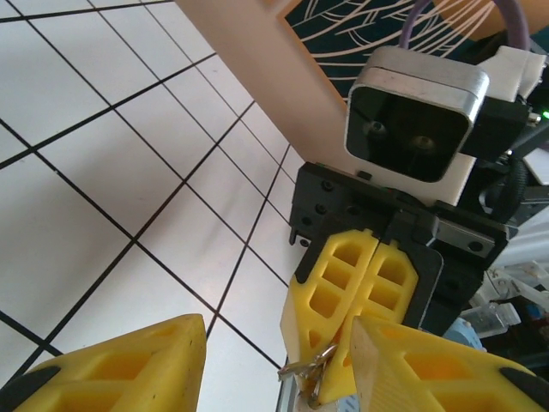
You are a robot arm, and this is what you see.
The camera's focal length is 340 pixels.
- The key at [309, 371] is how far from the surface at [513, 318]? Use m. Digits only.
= 0.722
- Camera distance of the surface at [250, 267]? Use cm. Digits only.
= 38.1
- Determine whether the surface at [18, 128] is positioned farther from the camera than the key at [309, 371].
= yes
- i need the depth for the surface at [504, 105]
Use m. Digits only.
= 0.114
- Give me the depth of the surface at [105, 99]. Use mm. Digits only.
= 330
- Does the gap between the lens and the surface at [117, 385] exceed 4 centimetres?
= yes
